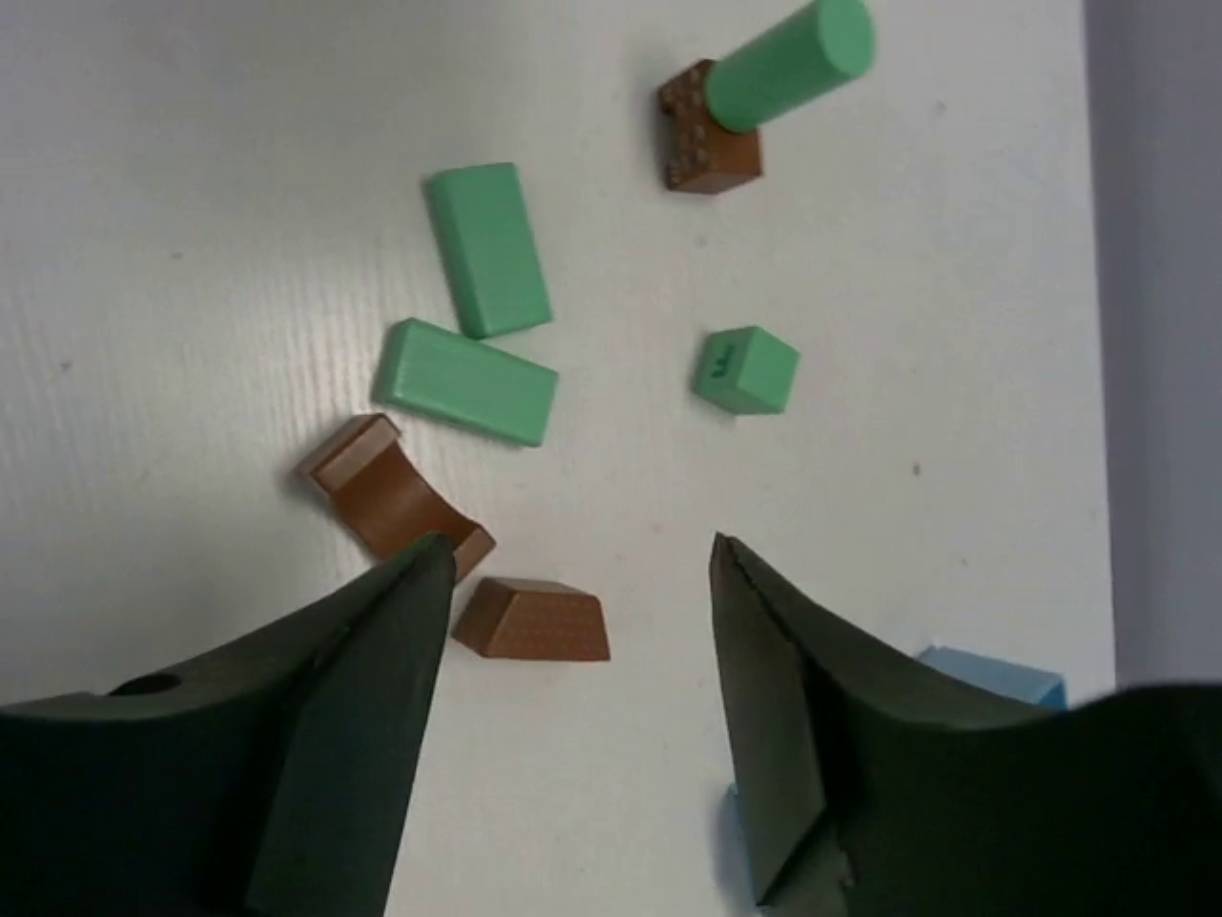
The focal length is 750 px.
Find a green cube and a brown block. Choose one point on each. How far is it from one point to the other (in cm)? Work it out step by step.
Green cube: pixel (749, 367), depth ≈ 31.2 cm
Brown block: pixel (375, 488), depth ≈ 24.1 cm
Difference in the image plane ≈ 14.2 cm
Depth difference = 31.2 − 24.1 = 7.1 cm
Distance = √(difference in the image plane² + depth difference²) = √(14.2² + 7.1²) = 15.9 cm
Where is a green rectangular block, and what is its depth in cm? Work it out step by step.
Position in the image: (440, 373)
Edge pixels: (382, 356), (550, 406)
Apparent span = √((550 − 382)² + (406 − 356)²) = 175 px
Actual span ≈ 6.2 cm
Distance = focal length × actual span ÷ apparent span = 750 × 6.2 ÷ 175 = 26.6 cm
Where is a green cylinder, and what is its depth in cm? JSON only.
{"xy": [816, 48], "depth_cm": 24.9}
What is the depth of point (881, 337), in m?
0.40
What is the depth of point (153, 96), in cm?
22.2
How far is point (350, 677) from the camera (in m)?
0.09
